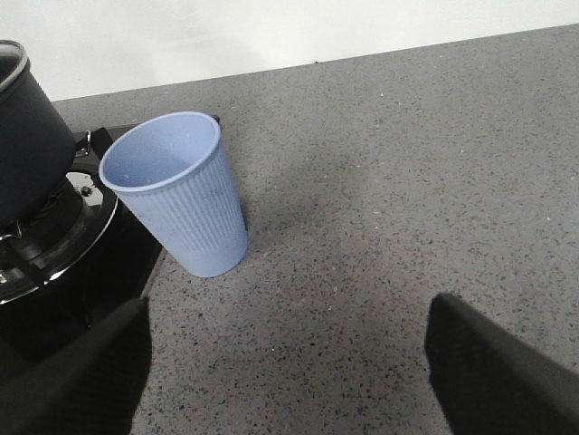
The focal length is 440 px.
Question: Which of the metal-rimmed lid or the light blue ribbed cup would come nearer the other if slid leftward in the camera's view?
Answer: The light blue ribbed cup.

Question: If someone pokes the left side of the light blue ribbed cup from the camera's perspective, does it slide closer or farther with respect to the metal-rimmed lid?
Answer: Farther.

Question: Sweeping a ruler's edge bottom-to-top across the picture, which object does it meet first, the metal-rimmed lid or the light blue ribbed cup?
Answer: The light blue ribbed cup.

